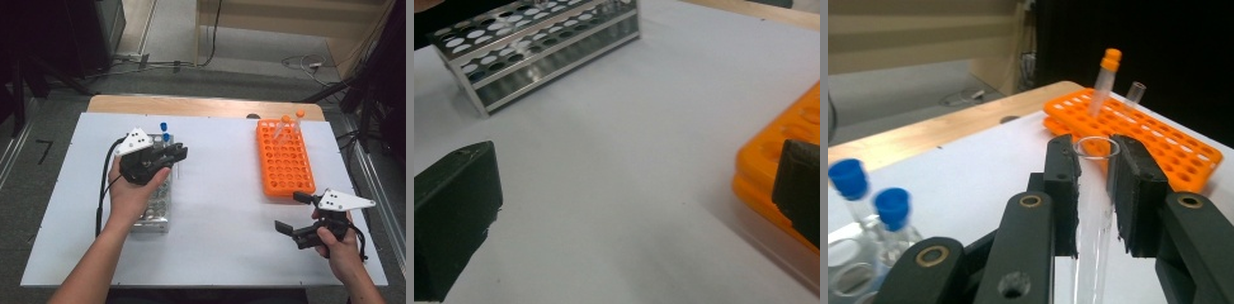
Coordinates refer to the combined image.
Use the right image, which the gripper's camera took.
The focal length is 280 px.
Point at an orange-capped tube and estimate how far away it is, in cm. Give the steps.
Position in the image: (1104, 80)
Edges: (1094, 116), (1114, 49)
Span in pixels = √((1114 - 1094)² + (116 - 49)²) = 70 px
Actual span ≈ 10.1 cm
Depth = focal length × actual span / span in pixels = 280 × 10.1 / 70 = 40.4 cm
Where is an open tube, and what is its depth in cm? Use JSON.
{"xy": [1135, 93], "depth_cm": 35.5}
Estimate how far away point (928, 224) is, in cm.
27.1
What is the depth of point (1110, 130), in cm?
38.4
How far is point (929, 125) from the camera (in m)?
0.440
